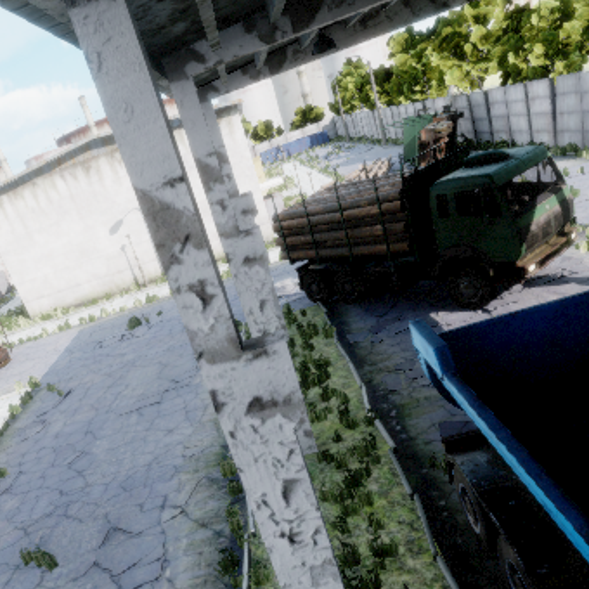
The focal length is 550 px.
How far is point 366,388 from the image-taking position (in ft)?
45.4

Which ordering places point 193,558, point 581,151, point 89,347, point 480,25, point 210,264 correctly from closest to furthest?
point 210,264
point 193,558
point 89,347
point 581,151
point 480,25

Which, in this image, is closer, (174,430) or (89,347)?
(174,430)

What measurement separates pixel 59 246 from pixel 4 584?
26260mm

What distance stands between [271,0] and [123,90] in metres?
5.27

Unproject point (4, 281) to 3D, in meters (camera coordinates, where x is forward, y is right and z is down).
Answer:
(49.83, -27.70, -1.22)

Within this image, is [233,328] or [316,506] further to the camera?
[316,506]

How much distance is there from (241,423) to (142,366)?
16.1m

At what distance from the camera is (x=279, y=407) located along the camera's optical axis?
475 centimetres

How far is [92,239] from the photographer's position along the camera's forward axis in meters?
33.1

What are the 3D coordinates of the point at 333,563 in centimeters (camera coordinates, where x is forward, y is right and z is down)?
(525, 37, 266)

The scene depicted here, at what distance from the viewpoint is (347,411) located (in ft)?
41.5

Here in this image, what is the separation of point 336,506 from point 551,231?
32.3 feet

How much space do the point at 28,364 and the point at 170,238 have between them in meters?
23.7

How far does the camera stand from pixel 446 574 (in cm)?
773

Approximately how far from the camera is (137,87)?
3.99m

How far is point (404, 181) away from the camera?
16398mm

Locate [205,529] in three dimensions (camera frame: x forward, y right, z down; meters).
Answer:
(10.02, -1.72, 4.53)

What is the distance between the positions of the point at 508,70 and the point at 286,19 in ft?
112

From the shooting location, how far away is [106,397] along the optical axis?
58.7 feet

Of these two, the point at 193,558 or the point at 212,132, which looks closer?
the point at 193,558

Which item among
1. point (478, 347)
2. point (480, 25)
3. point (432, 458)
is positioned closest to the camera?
point (478, 347)

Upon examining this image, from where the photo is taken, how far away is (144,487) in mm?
11933
